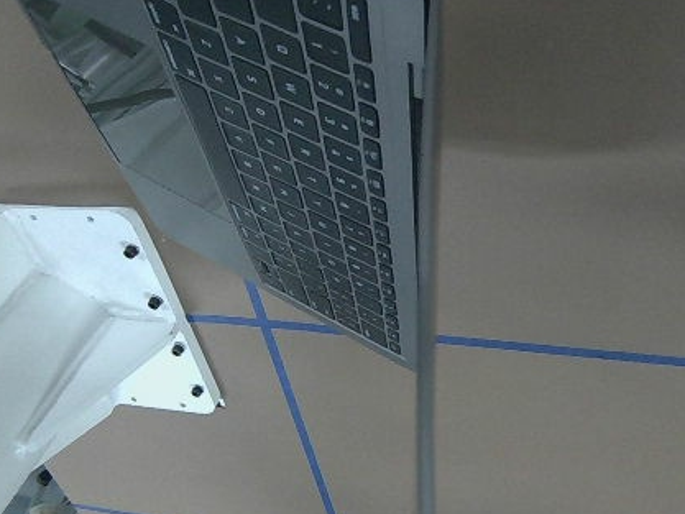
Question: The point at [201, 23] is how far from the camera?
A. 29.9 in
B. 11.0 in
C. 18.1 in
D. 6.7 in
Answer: B

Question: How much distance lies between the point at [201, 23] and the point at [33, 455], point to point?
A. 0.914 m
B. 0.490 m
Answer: B

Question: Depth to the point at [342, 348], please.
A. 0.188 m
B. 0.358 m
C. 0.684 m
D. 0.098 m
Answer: C

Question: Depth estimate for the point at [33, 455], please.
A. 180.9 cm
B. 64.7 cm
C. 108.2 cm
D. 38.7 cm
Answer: B

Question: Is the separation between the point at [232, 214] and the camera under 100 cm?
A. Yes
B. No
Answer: A

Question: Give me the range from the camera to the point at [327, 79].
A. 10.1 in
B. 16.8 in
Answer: A

